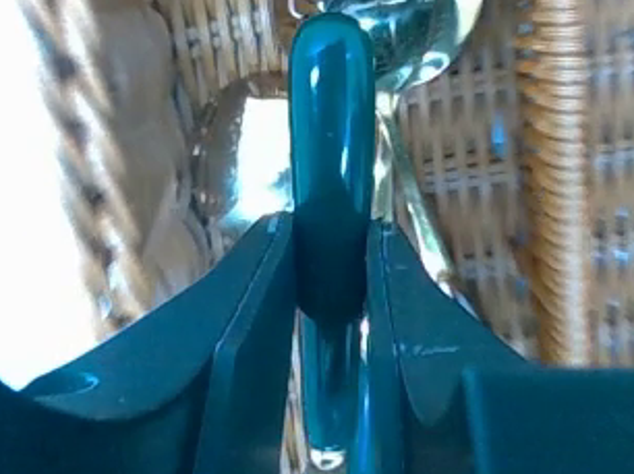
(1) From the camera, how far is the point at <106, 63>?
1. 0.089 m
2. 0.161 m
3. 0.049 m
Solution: 2. 0.161 m
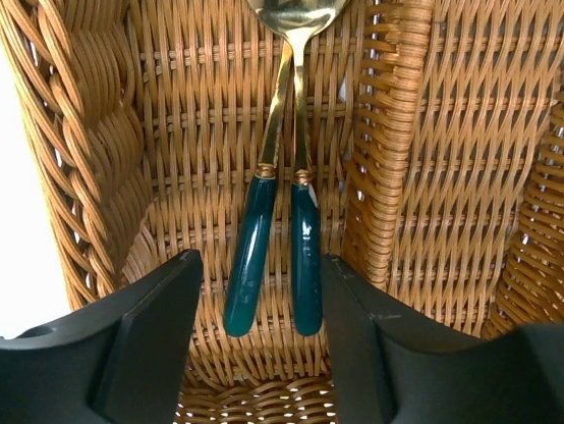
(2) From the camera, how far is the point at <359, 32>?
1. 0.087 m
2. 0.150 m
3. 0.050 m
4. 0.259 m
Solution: 2. 0.150 m
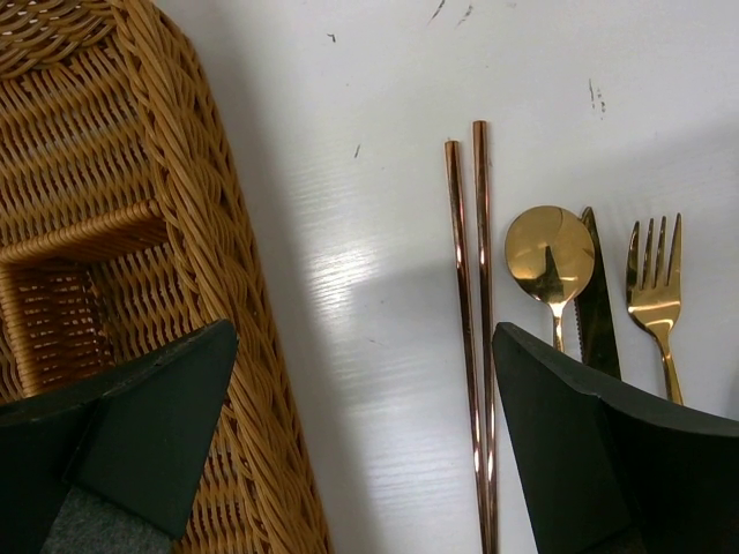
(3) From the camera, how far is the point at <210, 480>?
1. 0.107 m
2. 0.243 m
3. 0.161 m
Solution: 2. 0.243 m
